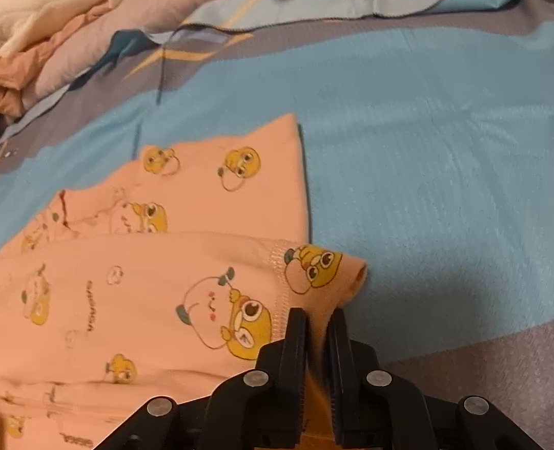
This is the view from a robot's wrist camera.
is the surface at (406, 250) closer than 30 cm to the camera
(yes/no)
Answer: yes
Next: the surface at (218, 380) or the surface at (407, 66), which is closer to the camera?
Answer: surface at (218, 380)
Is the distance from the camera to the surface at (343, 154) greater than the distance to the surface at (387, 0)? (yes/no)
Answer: no
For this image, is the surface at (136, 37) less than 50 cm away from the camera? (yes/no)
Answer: yes
